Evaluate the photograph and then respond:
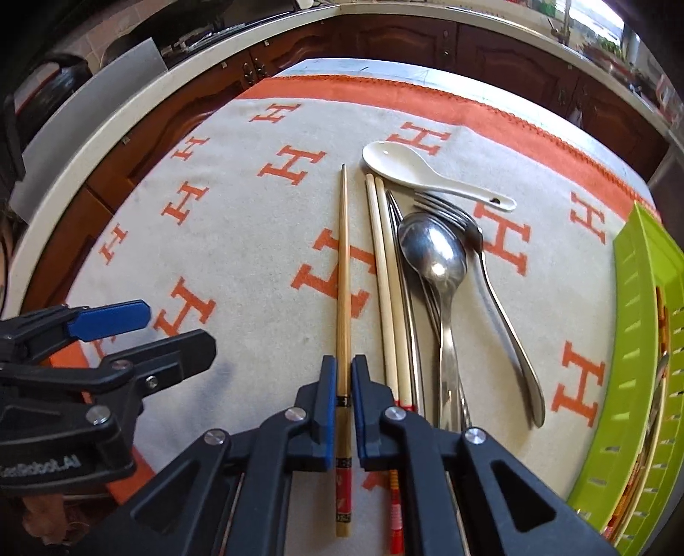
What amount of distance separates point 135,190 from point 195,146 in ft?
0.328

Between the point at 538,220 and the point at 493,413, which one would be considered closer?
the point at 493,413

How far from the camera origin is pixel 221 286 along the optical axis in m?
0.160

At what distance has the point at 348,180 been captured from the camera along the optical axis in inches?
7.17

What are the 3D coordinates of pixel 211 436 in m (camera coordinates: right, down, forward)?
(-0.040, 0.043, 0.063)

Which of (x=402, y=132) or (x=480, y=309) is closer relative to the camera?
(x=480, y=309)

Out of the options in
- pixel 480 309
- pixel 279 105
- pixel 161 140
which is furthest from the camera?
pixel 161 140

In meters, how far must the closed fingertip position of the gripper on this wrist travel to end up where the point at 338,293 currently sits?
0.041

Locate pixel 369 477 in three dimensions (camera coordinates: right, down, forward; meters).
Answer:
(0.013, 0.091, 0.107)

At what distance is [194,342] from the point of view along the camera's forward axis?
0.096 m

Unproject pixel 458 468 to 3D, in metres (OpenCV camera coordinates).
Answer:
(0.035, 0.053, 0.061)

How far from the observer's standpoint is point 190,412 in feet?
0.424

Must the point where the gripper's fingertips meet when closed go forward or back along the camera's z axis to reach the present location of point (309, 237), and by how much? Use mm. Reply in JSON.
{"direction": "forward", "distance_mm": 36}

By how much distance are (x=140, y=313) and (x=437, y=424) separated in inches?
7.34

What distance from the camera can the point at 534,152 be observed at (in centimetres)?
18.1

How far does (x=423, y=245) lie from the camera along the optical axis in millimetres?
140

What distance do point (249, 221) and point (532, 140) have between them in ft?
0.966

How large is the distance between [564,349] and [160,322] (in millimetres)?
274

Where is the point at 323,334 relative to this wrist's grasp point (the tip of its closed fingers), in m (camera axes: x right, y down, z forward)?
(-0.011, -0.015, 0.010)

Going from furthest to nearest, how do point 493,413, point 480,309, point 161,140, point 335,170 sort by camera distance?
point 161,140 > point 335,170 > point 480,309 > point 493,413

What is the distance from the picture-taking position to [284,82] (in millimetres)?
290

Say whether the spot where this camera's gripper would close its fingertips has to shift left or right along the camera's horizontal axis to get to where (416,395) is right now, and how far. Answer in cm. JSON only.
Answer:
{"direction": "right", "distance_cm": 3.5}

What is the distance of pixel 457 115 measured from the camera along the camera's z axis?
20.8 centimetres

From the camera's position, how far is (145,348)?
76 millimetres

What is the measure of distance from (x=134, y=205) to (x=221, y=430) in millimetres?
301

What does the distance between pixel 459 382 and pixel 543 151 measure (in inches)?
10.03

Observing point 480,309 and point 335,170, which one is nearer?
point 480,309
